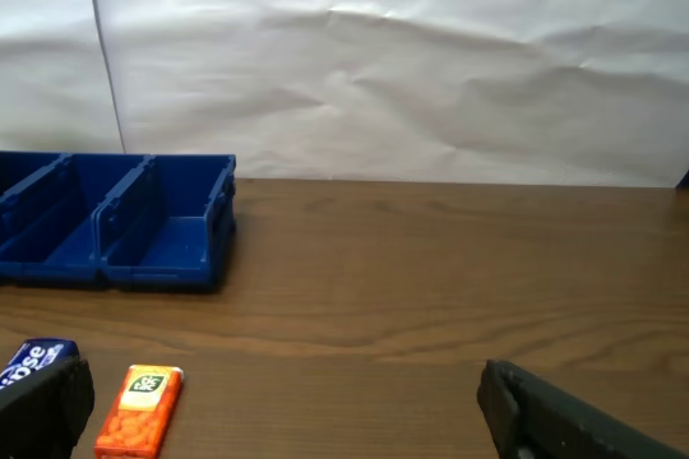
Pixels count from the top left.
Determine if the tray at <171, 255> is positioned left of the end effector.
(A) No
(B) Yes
B
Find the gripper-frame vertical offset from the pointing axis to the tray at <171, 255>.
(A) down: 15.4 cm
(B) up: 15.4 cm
A
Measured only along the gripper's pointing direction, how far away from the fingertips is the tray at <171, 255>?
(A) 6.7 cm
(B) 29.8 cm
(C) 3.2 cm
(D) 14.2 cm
B
